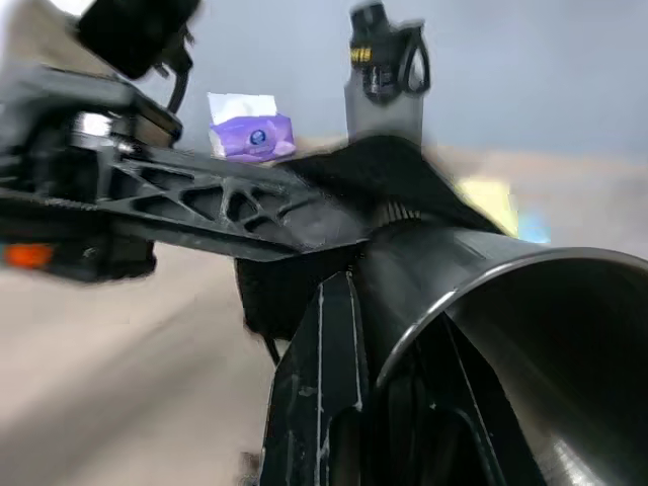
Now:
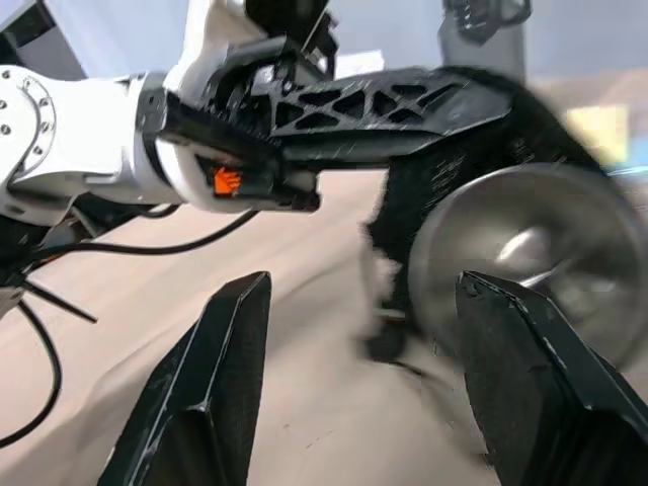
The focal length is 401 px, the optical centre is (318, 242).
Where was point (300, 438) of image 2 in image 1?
out of view
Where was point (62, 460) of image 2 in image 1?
out of view
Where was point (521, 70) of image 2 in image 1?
[419, 135]
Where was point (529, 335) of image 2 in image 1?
on the gripper
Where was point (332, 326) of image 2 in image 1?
[233, 413]
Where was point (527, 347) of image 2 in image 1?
on the gripper
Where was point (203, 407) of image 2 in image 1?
on the gripper
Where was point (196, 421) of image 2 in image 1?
on the gripper
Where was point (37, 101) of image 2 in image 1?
out of view
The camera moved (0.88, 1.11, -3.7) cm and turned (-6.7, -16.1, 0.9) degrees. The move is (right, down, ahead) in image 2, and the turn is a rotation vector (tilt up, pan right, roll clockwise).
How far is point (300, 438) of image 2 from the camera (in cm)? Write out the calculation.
Same point in image 1: out of view, so can't triangulate
Depth by eye ≈ 20.0 cm
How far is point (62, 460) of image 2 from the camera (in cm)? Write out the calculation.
Same point in image 1: out of view, so can't triangulate
Depth by eye ≈ 25.0 cm
